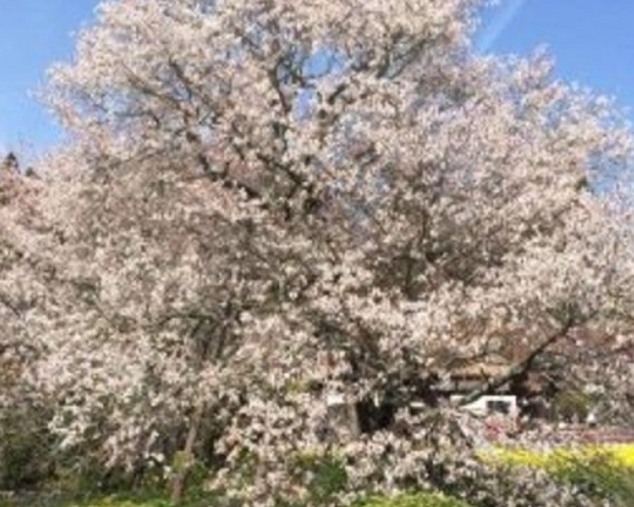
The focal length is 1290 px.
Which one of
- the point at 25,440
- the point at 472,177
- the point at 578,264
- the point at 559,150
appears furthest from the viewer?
the point at 25,440

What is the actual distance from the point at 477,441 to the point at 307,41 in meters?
8.02

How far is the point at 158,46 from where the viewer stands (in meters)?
22.2

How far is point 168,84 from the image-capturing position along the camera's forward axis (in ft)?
74.5

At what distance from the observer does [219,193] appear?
21.8 meters

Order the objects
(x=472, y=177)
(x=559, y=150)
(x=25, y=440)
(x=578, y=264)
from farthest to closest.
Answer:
(x=25, y=440) > (x=559, y=150) > (x=472, y=177) > (x=578, y=264)

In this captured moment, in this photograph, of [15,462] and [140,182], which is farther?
[15,462]

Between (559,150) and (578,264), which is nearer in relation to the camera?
(578,264)

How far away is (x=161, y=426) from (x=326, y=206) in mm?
5327

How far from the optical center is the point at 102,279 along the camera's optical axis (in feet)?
70.0

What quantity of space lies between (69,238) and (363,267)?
363 inches

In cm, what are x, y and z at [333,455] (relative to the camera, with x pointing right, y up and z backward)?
(23, -287, -1836)

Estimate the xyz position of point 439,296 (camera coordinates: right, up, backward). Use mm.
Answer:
(1665, -579, -17543)

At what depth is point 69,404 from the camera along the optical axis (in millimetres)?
21417

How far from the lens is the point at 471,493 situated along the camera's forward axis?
18.1 metres

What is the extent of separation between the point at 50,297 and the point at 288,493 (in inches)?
327

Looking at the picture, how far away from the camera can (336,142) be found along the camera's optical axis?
1987cm

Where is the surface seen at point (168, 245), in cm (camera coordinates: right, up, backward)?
(-261, 15, -2265)

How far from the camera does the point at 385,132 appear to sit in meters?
18.4

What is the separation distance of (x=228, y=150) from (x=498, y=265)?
5.33 meters

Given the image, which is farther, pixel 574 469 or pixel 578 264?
pixel 574 469

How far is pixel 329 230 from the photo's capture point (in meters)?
19.6

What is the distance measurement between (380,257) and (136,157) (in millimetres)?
6451
